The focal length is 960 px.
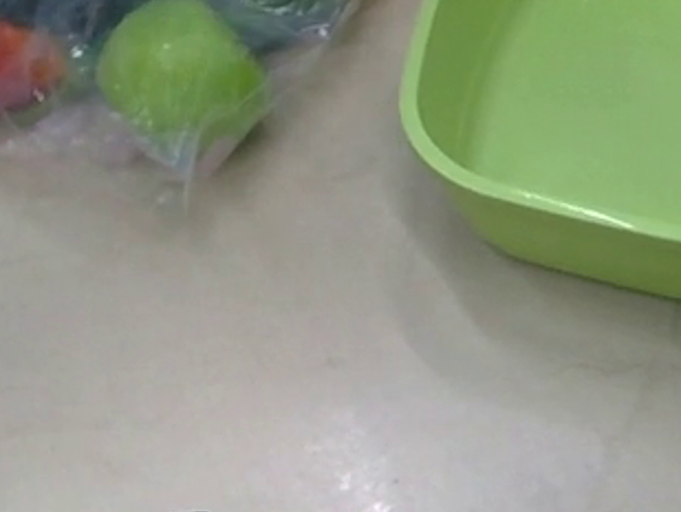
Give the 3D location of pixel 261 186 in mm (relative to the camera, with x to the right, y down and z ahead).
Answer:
(-39, -36, 518)

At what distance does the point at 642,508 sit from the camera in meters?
0.382

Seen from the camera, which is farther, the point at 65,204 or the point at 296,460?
the point at 65,204

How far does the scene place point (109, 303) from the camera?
1.605 ft

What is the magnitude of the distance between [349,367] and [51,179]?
0.672ft

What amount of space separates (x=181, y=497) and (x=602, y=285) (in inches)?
8.41

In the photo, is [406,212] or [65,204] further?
[65,204]

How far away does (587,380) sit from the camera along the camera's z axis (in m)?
0.421

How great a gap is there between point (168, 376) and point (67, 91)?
187 millimetres

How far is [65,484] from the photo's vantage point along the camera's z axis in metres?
0.436

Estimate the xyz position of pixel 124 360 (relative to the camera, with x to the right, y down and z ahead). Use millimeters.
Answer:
(-98, 49, 468)

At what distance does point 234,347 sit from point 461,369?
10.8cm

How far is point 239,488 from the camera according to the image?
16.55 inches

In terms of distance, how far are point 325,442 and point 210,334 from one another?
0.270 feet

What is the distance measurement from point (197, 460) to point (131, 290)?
10.1cm

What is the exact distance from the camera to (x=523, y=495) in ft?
1.297

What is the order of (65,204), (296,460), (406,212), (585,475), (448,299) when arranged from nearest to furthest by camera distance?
(585,475)
(296,460)
(448,299)
(406,212)
(65,204)

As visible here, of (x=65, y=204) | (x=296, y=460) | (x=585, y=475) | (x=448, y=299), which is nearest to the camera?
(x=585, y=475)

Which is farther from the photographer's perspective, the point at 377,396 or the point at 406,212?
the point at 406,212

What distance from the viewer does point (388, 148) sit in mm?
519

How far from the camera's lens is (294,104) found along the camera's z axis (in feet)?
1.799

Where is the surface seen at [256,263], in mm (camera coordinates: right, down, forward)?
(-39, 4, 488)

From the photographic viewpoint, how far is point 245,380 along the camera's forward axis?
0.451 m
